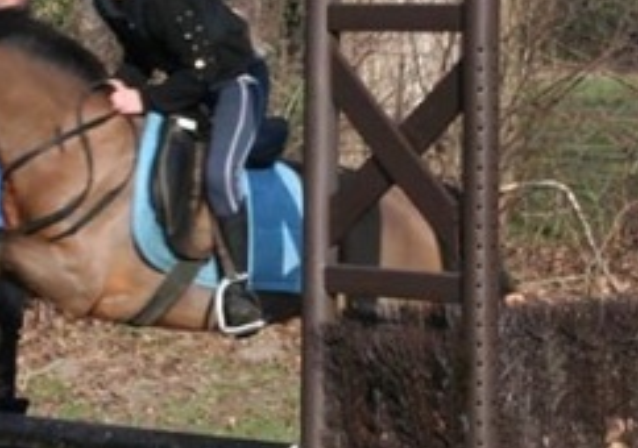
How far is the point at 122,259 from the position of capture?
9.67 m

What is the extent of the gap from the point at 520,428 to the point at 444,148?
26.0ft

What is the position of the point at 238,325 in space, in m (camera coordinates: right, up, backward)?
(-0.30, -0.38, -9.79)

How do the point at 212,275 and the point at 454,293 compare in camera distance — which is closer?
the point at 454,293

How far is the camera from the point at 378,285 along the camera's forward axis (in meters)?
8.15

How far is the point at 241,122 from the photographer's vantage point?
952 centimetres

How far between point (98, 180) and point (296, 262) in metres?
0.80

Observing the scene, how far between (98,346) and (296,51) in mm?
2653

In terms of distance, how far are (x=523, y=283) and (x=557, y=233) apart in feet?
2.97

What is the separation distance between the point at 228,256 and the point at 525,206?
26.6 feet

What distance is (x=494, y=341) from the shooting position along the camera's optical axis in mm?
7806

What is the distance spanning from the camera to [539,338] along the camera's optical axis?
816 centimetres

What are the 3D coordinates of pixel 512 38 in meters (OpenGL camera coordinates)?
(1.21, 1.16, -16.43)

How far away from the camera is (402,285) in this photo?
26.4ft

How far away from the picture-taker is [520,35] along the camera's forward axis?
1646 cm

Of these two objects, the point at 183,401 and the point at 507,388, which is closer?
the point at 507,388

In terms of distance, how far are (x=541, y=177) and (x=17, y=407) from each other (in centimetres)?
757

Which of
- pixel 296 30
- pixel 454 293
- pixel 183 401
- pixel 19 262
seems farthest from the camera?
pixel 296 30

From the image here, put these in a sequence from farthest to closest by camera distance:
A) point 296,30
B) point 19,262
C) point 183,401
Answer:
point 296,30, point 183,401, point 19,262

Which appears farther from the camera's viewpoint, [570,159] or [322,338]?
[570,159]

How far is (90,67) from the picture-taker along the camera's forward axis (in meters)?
9.90

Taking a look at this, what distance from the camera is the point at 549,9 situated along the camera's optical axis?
1647 centimetres

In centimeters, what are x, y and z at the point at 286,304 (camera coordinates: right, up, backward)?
(-12, -30, -986)
